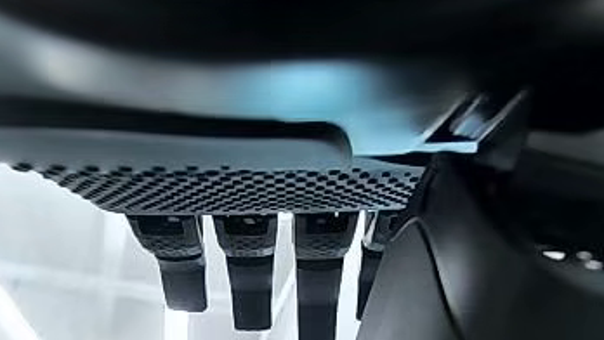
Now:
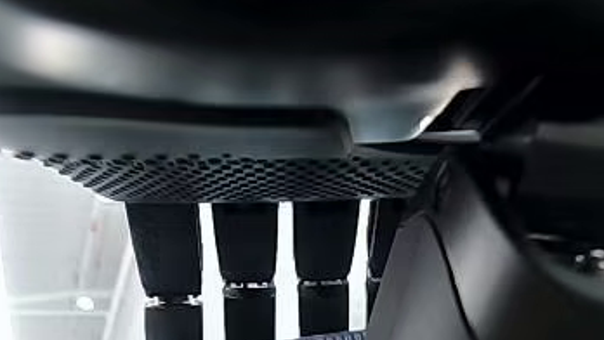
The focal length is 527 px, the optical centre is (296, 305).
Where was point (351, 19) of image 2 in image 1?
on the gripper
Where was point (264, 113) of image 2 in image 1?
on the gripper
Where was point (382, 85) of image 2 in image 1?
on the gripper
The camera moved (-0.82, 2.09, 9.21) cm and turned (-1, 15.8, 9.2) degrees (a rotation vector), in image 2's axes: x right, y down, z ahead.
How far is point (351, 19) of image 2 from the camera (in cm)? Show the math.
In image 1: it moves with the camera, so can't triangulate
Estimated depth ≈ 5.0 cm
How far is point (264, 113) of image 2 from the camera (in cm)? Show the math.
In image 1: it moves with the camera, so can't triangulate
Estimated depth ≈ 6.1 cm
